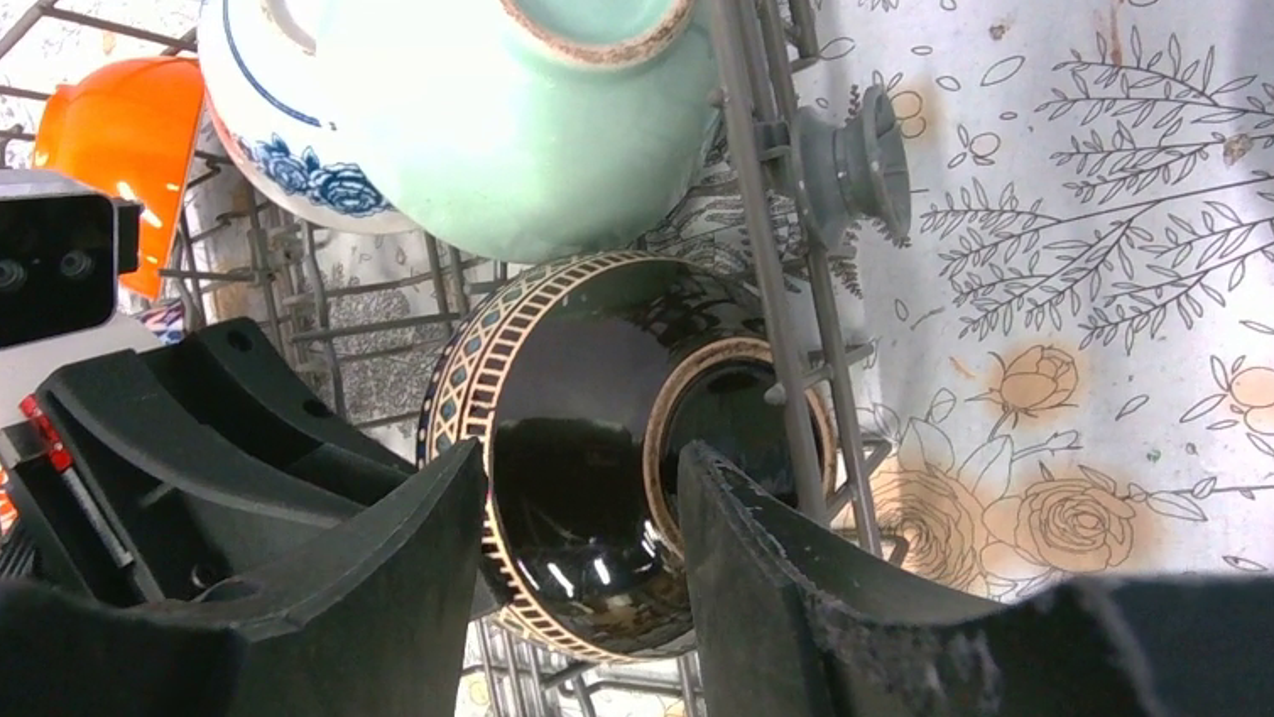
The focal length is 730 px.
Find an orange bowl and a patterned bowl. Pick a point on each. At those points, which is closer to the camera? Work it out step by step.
Orange bowl: pixel (115, 134), depth ≈ 29.9 cm
Patterned bowl: pixel (604, 366), depth ≈ 16.0 cm
Depths: 16.0 < 29.9
Closer: patterned bowl
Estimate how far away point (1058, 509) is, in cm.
19.5
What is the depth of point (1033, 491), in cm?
19.8
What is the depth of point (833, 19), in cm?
21.3
